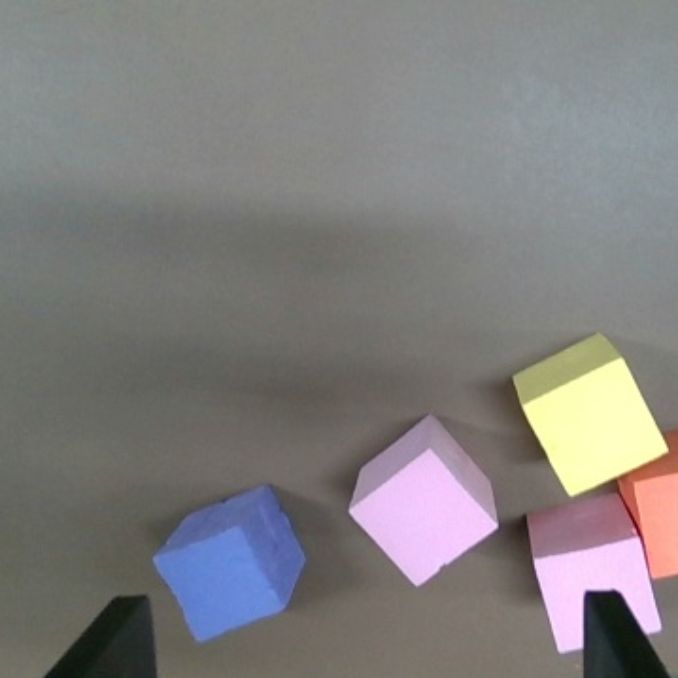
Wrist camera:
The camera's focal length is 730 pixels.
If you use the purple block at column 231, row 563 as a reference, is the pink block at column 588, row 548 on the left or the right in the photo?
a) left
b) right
b
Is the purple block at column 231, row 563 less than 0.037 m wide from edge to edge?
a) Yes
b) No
b
